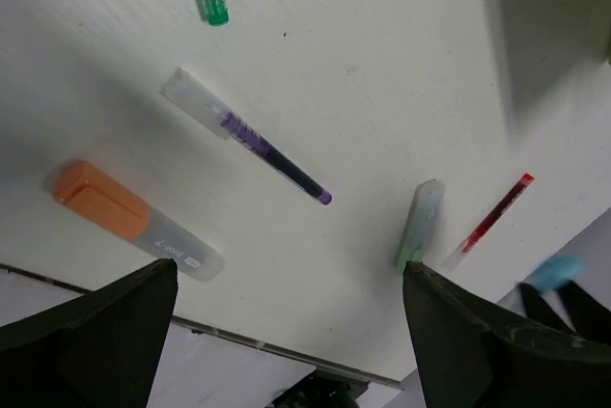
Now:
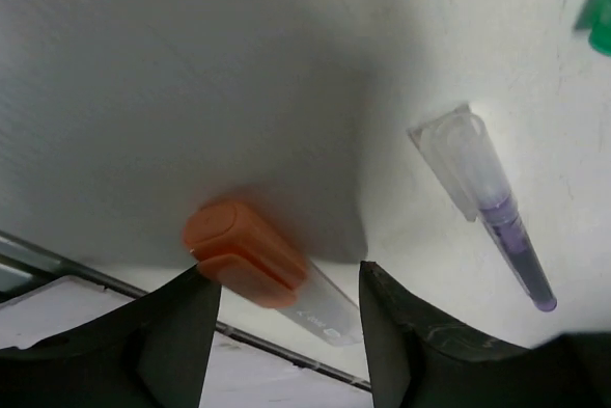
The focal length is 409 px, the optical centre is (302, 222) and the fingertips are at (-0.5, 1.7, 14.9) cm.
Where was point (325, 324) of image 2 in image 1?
[182, 253]
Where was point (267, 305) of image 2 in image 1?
[126, 237]
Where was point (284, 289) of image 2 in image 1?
[136, 218]
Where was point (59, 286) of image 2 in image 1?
out of view
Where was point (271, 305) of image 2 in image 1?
[129, 236]
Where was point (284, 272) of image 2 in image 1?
[130, 204]
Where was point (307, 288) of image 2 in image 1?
[154, 219]
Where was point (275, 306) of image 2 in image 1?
[132, 237]
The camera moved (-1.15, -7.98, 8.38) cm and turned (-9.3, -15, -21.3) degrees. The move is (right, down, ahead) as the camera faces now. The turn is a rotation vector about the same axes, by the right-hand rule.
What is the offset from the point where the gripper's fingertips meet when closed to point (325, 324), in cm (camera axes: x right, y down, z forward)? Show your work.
Same point in image 1: (182, 253)
Lens distortion: small
With the camera's turn undone = (182, 253) rotated by (9.3, 15, 21.3) degrees = (299, 163)
Parallax in y = 163 - 324 = -161 px
Pixels from centre = 163 - 222 = -59 px
Depth = (focal length * move down - pixels from centre * move ahead) / parallax = (409 * (-7.98) - (-59) * 8.38) / (-161) = (-3263.82 - (-494.42)) / (-161) = -2769.4 / (-161) = 17.2 cm
Right of the camera = (x - centre x) * depth / focal length = (325 - 302) * 17.2 / 409 = 1.0 cm
Down from the camera = (y - centre y) * depth / focal length = (324 - 222) * 17.2 / 409 = 4.3 cm
Offset = (right, down, depth) - fingertips = (1.0, 4.3, 17.2) - (-0.5, 1.7, 14.9) = (1.5, 2.6, 2.3) cm
Would closing now pinch that exact spot? no
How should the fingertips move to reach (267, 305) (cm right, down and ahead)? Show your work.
Same point in image 1: (126, 237)
Lens distortion: small
With the camera's turn undone = (126, 237) rotated by (9.3, 15, 21.3) degrees = (256, 130)
Parallax in y = 130 - 305 = -175 px
Pixels from centre = 130 - 222 = -92 px
Depth = (focal length * move down - pixels from centre * move ahead) / parallax = (409 * (-7.98) - (-92) * 8.38) / (-175) = (-3263.82 - (-770.96)) / (-175) = -2492.86 / (-175) = 14.2 cm
Right of the camera = (x - centre x) * depth / focal length = (267 - 302) * 14.2 / 409 = -1.2 cm
Down from the camera = (y - centre y) * depth / focal length = (305 - 222) * 14.2 / 409 = 2.9 cm
Offset = (right, down, depth) - fingertips = (-1.2, 2.9, 14.2) - (-0.5, 1.7, 14.9) = (-0.7, 1.2, -0.7) cm
Would closing now pinch that exact spot? yes
